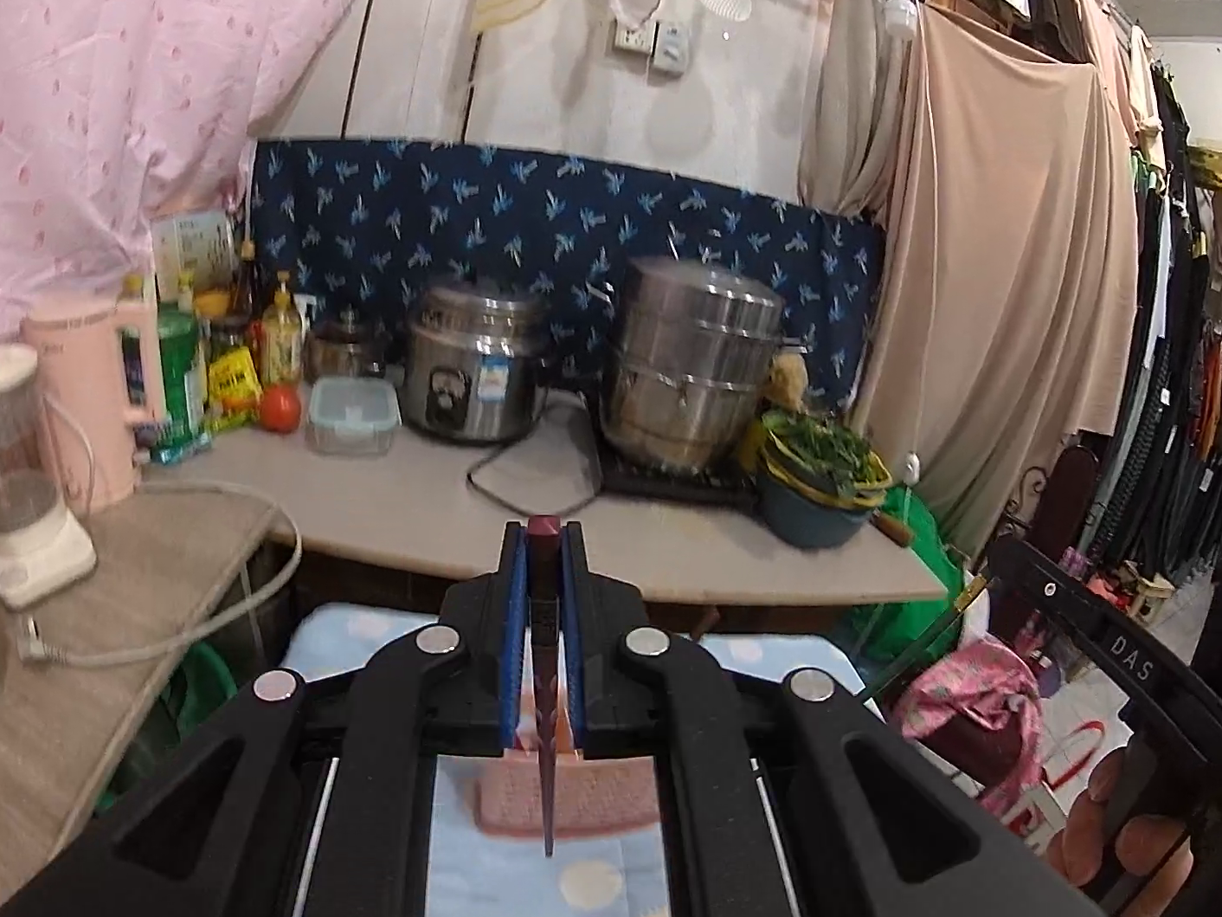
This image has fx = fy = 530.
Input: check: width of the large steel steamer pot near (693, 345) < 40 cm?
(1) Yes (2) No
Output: 1
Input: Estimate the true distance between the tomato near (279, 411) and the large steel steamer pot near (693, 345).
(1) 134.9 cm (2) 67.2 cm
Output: 2
